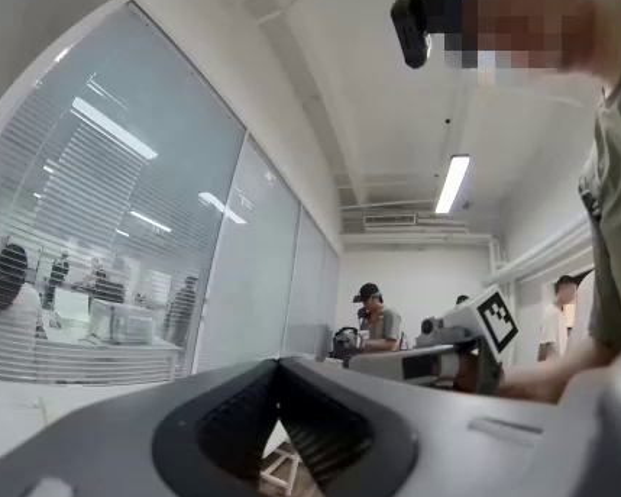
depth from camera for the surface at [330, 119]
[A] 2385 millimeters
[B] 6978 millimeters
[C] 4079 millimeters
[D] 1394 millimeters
A

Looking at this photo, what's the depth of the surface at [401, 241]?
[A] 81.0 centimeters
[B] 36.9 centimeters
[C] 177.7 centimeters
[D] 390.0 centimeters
D

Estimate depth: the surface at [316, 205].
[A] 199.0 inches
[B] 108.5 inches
B

